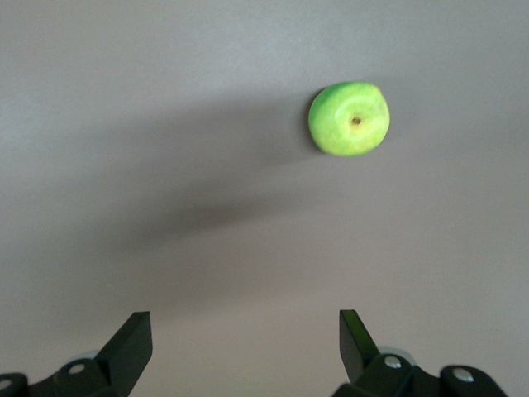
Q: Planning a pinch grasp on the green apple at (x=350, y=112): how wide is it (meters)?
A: Best guess: 0.082 m.
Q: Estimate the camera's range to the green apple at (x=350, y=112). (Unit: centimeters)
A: It's 32.0 cm away.
